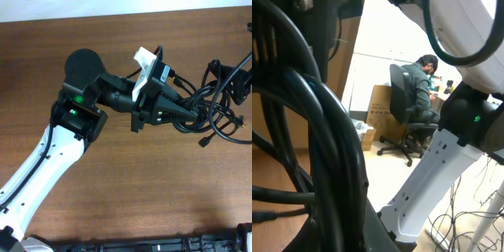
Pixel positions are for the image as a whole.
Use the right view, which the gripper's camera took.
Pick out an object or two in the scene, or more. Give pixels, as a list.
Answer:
- thick black strands (327, 143)

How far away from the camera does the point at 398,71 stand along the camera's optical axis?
2417mm

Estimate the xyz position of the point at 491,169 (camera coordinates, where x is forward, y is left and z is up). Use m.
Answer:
(2.418, -1.121, -0.437)

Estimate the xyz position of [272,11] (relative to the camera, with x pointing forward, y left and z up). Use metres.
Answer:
(0.076, 0.038, 0.041)

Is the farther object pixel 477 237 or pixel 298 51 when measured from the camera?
pixel 477 237

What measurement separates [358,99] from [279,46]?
267.7 cm

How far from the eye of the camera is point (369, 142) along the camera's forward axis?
2.723 meters

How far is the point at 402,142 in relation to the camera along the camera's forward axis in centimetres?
290.9

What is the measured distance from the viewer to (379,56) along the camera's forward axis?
258.3 cm

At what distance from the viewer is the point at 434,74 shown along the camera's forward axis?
2755mm

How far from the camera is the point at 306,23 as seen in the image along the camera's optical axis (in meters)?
0.102

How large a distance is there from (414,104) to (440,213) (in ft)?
3.624

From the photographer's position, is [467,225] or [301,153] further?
[467,225]

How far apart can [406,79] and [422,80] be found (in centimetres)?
16.0

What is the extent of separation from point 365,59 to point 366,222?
8.554 feet

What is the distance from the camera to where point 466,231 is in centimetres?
172.4

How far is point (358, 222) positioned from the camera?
66 millimetres

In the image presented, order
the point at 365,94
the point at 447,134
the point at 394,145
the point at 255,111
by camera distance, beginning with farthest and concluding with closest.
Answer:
the point at 394,145, the point at 365,94, the point at 255,111, the point at 447,134
